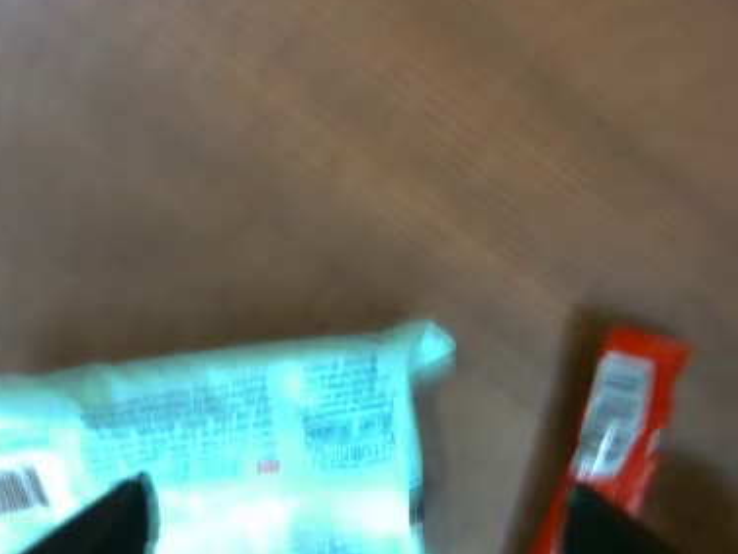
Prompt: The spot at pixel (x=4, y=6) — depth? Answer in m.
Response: 0.15 meters

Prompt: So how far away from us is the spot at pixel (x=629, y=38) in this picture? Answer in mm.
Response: 166 millimeters

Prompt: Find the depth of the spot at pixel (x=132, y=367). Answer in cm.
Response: 16 centimeters

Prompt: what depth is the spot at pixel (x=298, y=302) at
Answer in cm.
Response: 17 centimeters

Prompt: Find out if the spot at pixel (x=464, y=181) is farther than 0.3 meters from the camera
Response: no

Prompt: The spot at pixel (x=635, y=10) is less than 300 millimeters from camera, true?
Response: yes

